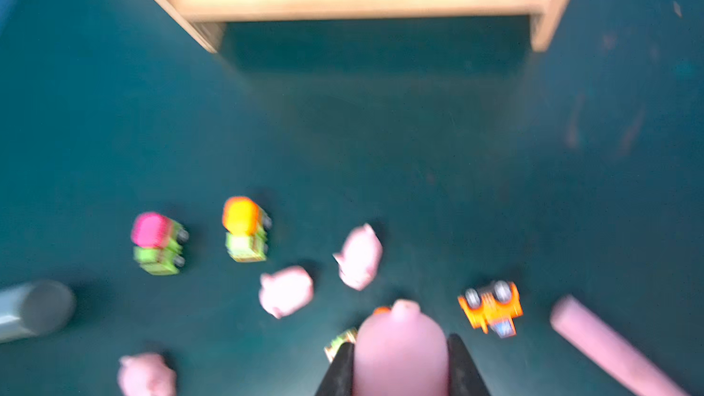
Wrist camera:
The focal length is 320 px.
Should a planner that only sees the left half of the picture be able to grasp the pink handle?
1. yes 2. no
2.
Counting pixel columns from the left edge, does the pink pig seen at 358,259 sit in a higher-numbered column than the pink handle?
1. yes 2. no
2.
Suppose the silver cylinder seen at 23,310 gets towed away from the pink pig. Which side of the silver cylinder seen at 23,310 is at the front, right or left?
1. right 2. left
2.
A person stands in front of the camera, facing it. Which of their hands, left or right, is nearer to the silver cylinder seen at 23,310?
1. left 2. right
2.
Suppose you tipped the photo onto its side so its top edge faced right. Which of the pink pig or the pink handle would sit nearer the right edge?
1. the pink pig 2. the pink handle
1.
